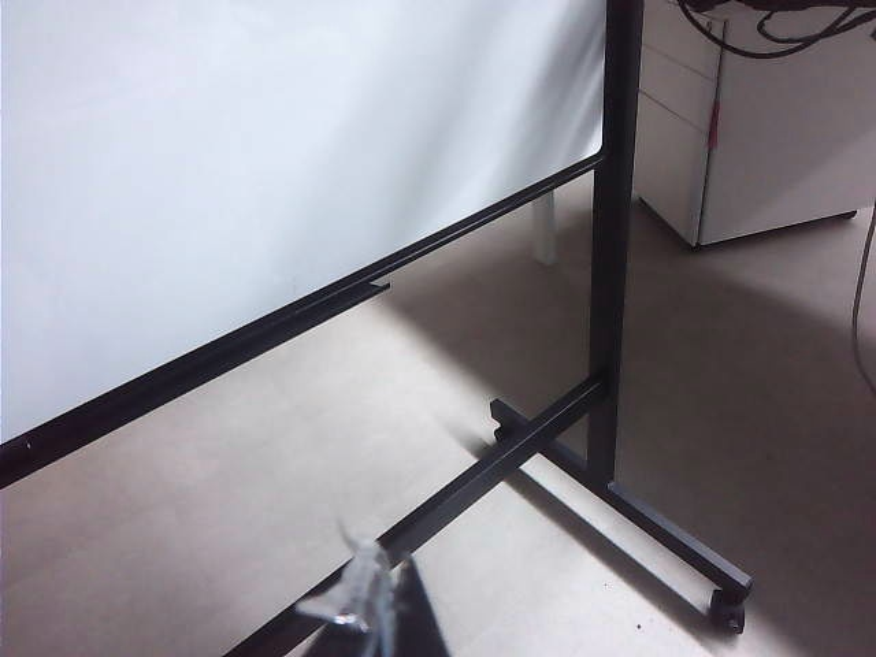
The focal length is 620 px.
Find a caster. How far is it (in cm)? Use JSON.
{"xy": [726, 608], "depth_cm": 90.1}
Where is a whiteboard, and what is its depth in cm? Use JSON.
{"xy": [214, 158], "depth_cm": 42.3}
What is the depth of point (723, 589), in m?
0.895
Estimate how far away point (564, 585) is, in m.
1.013
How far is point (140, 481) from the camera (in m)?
1.354
